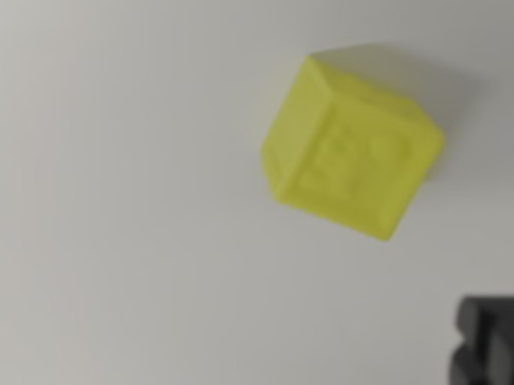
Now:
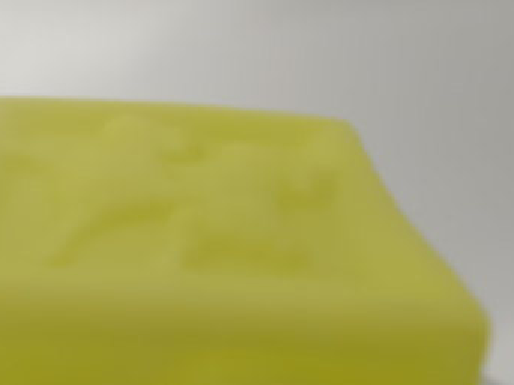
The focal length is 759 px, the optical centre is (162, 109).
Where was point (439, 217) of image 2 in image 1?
[467, 283]
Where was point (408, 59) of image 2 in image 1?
[488, 175]
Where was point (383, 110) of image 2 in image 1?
[460, 203]
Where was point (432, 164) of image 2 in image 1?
[476, 248]
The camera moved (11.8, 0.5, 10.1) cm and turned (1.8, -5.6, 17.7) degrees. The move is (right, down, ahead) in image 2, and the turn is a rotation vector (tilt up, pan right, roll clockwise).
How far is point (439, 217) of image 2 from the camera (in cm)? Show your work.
In image 1: (467, 283)
Lens distortion: small
Corrected for the turn = (467, 283) rotated by (-1.8, 5.6, -17.7) degrees = (603, 198)
Disparity in x = 603 - 439 = 164 px
Pixels from centre = 603 - 162 = 441 px
Depth = (focal length · move right - pixels from centre · move ahead) / disparity = (759 · 11.8 - 441 · 10.1) / 164 = (8956.2 - 4454.1) / 164 = 4502.1 / 164 = 27.5 cm
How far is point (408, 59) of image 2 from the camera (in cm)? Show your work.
In image 1: (488, 175)
Lens distortion: small
Corrected for the turn = (488, 175) rotated by (-1.8, 5.6, -17.7) degrees = (588, 83)
Disparity in x = 588 - 408 = 180 px
Pixels from centre = 588 - 162 = 426 px
Depth = (focal length · move right - pixels from centre · move ahead) / disparity = (759 · 11.8 - 426 · 10.1) / 180 = (8956.2 - 4302.6) / 180 = 4653.6 / 180 = 25.9 cm
